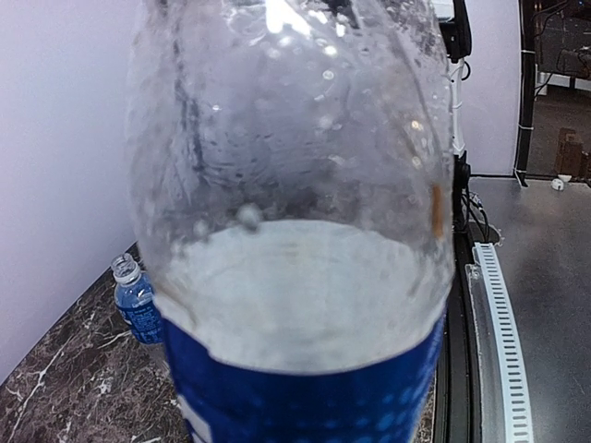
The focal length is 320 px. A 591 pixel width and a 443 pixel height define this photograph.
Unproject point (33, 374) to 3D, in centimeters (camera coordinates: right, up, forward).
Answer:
(-46.9, -28.0, 40.5)

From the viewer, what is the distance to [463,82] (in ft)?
2.200

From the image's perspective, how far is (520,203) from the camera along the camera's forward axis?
628 millimetres

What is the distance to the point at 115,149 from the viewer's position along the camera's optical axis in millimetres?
724

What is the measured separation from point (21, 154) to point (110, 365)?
45.1cm

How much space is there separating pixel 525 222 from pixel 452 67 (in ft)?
1.226

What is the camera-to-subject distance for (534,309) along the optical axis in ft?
1.237

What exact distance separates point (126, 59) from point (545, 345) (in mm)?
1091

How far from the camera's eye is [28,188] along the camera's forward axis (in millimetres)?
496

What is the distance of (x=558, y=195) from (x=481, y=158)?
0.809 ft

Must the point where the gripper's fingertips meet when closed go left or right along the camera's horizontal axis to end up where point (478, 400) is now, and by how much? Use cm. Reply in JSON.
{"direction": "right", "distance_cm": 22.7}

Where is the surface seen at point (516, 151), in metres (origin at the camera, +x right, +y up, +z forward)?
(0.629, 0.194, 0.699)

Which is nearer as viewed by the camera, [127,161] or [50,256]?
[50,256]

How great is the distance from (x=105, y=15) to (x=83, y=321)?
29.40 inches

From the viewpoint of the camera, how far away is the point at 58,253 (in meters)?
0.571

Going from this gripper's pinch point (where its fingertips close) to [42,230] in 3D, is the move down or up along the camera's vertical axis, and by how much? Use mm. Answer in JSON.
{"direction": "up", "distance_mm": 38}

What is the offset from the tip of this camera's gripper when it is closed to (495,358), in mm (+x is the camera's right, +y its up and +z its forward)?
(274, -128, 241)

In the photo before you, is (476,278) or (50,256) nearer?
(476,278)

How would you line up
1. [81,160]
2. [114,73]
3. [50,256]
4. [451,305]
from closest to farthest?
[451,305]
[50,256]
[81,160]
[114,73]

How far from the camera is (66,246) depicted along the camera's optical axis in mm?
591

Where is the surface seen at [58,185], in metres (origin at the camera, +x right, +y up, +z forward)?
(-0.506, 0.081, 0.569)

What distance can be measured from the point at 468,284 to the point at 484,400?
0.211 metres

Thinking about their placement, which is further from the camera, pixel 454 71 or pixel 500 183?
pixel 500 183

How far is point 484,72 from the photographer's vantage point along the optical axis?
0.631m

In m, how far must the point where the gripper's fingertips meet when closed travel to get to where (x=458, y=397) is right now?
0.333

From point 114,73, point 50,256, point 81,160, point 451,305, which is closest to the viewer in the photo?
point 451,305

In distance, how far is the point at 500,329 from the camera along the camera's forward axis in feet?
1.209
